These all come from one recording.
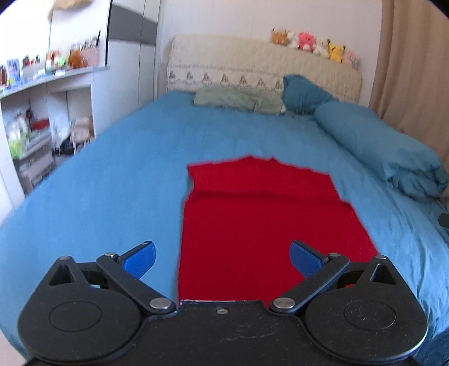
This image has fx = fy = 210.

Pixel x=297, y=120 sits 1310 millimeters from the camera.
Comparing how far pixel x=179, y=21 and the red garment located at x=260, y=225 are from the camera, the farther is pixel x=179, y=21.
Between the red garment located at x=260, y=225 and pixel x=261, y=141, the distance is 540 millimeters.
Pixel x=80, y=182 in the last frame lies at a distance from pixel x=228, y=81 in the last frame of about 1545 millimeters.
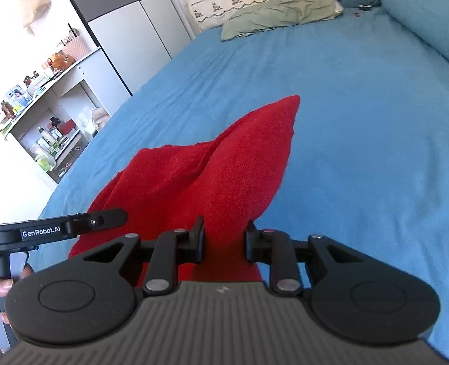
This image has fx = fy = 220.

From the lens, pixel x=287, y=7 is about 789 millimeters away.
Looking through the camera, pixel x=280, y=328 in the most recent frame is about 44 millimeters away.
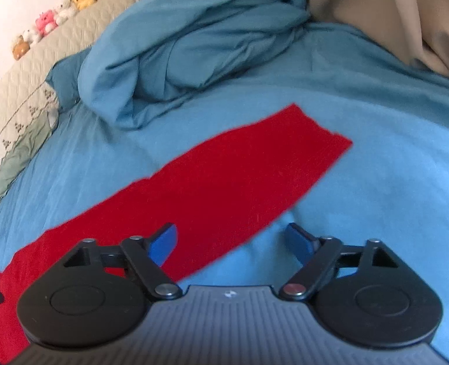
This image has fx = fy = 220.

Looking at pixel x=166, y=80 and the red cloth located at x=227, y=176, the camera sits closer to the red cloth located at x=227, y=176.
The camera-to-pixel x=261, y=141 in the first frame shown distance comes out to 877 millimeters.
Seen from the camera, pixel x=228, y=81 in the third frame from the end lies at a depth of 1614 millimeters.
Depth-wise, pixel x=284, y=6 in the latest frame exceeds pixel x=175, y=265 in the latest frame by 177 millimeters.
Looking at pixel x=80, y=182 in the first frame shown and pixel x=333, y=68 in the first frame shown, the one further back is pixel x=333, y=68 in the first frame shown.
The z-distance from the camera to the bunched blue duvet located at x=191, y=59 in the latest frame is 282 millimeters.
